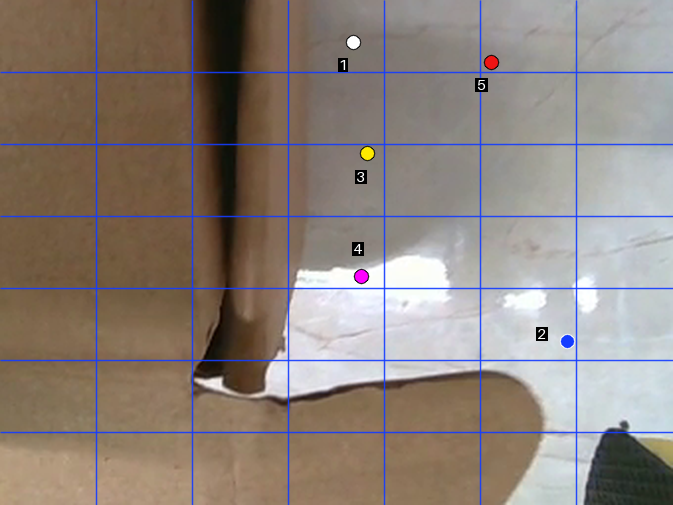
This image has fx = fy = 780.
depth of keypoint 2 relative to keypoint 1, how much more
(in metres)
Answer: 0.022 m
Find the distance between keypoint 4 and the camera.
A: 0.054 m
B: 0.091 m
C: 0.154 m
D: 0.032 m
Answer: C
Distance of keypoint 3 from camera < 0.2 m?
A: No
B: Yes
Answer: B
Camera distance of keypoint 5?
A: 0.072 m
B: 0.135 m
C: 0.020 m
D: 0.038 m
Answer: B
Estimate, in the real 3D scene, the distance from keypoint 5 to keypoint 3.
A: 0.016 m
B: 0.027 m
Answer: B
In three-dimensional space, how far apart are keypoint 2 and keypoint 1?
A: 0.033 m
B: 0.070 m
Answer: B
